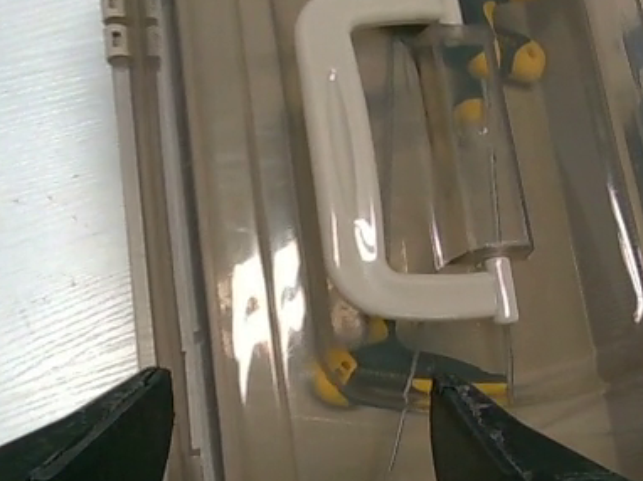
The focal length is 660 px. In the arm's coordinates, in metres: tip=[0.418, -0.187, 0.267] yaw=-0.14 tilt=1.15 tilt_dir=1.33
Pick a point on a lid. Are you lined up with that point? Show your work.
Lid: at (313, 42)
Spot straight below the gripper: (262, 410)
Gap right in the image ≈ 0.008 m
Gap up in the image ≈ 0.113 m
Image right, in the arm's axes = (cos(yaw), sin(yaw)) = (cos(-0.14), sin(-0.14)) = (0.990, -0.140)
Image up, in the arm's axes = (-sin(yaw), cos(yaw)) = (0.140, 0.990)
Move = gap right × image right + gap up × image up = 0.008 × (0.990, -0.140) + 0.113 × (0.140, 0.990) = (0.024, 0.111) m
Target = tip + move = (0.418, -0.187) + (0.024, 0.111) = (0.442, -0.076) m
Length of the move = √(0.024² + 0.111²) = 0.114 m
Lined up (within 0.02 m)? 0.114 ≥ 0.02, so no
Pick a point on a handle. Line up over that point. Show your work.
Handle: at (381, 291)
Spot straight below the gripper: (262, 410)
Gap right in the image ≈ 0.031 m
Gap up in the image ≈ 0.035 m
Image right, in the arm's axes = (cos(yaw), sin(yaw)) = (cos(-0.14), sin(-0.14)) = (0.990, -0.140)
Image up, in the arm's axes = (-sin(yaw), cos(yaw)) = (0.140, 0.990)
Move = gap right × image right + gap up × image up = 0.031 × (0.990, -0.140) + 0.035 × (0.140, 0.990) = (0.036, 0.030) m
Target = tip + move = (0.418, -0.187) + (0.036, 0.030) = (0.454, -0.157) m
Length of the move = √(0.036² + 0.030²) = 0.047 m
Lined up before moving (within 0.02 m)? 0.047 ≥ 0.02, so no
